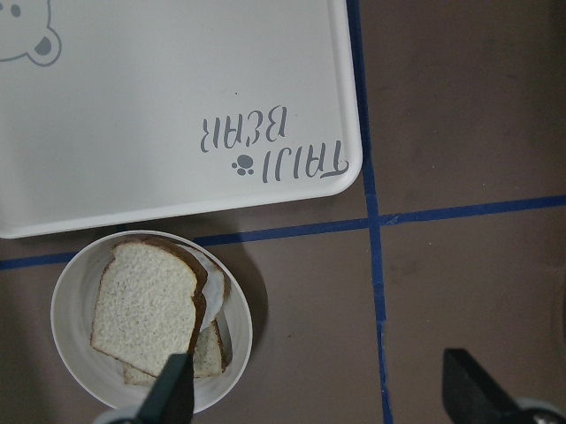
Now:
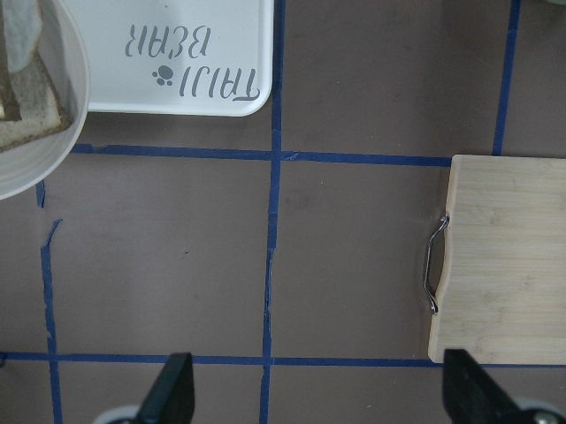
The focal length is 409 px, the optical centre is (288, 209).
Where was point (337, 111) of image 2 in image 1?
[437, 163]
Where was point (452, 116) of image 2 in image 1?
out of view
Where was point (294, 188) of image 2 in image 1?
[399, 254]
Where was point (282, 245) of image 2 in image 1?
[393, 316]
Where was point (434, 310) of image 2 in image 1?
out of view
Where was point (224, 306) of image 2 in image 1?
[338, 388]
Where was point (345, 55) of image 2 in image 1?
[438, 99]
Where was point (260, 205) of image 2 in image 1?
[363, 277]
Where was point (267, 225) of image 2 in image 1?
[374, 298]
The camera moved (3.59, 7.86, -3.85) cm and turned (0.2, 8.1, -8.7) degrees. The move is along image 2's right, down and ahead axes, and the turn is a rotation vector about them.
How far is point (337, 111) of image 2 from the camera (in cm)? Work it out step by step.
Same point in image 1: (437, 163)
Lens distortion: small
Corrected for the turn = (437, 163) rotated by (-0.2, -8.1, 8.7) degrees = (379, 184)
Shift in y = 184 − 111 = 73 px
Pixels from centre = 184 − 209 = -25 px
Depth = (focal length × move down − pixels from centre × move ahead) ÷ shift = (409 × 7.86 − (-25) × (-3.85)) ÷ 73 = (3214.74 − 96.25) ÷ 73 = 3118.49 ÷ 73 = 42.7 cm
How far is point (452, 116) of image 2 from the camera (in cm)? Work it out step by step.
Same point in image 1: out of view, so can't triangulate
Depth by eye ≈ 43.3 cm
